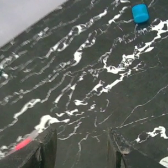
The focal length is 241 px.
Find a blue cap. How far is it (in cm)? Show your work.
Pixel: (140, 13)
Endpoints: (138, 3), (142, 24)
Size in pixels = √((142 - 138)² + (24 - 3)²) = 21 px
Physical size ≈ 3.8 cm
Depth = focal length · physical size / size in pixels = 241 · 3.8 / 21 = 43.6 cm
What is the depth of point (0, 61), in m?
0.499
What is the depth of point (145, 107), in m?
0.335
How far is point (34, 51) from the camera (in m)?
0.483
